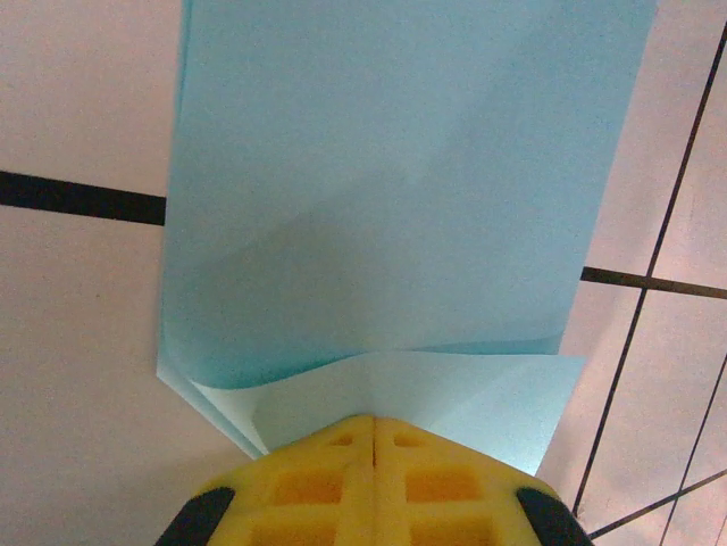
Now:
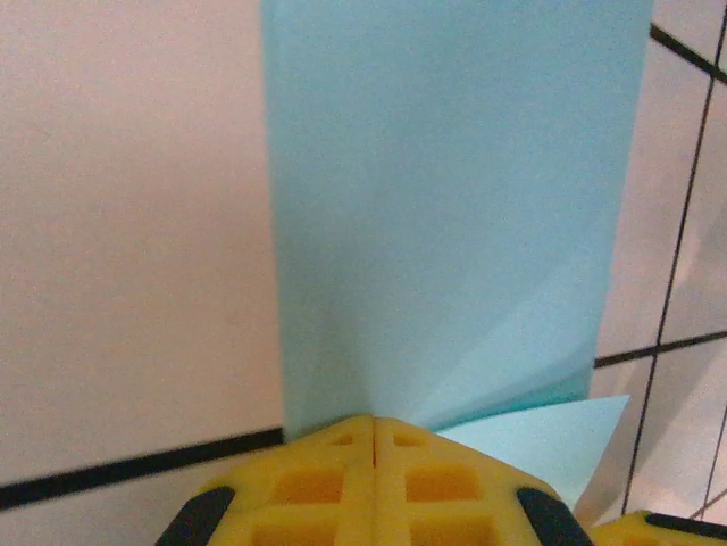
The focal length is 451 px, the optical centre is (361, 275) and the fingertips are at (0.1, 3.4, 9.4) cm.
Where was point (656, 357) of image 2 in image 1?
[644, 292]
